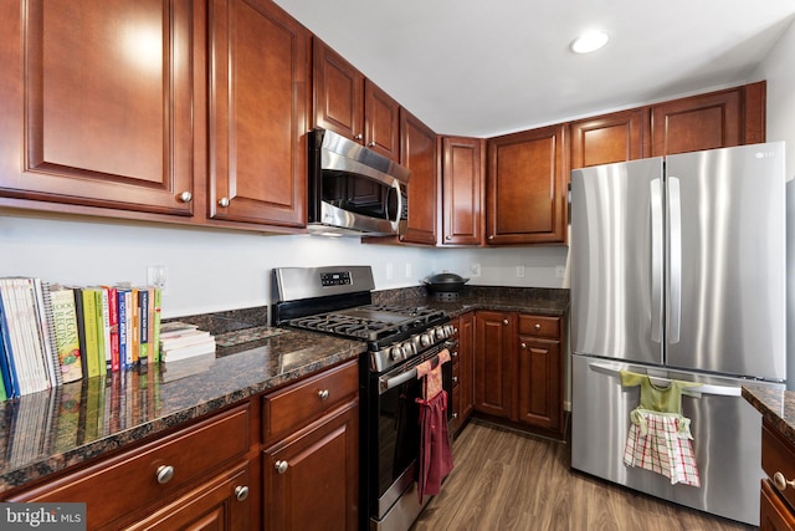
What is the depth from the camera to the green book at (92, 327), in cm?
96.1
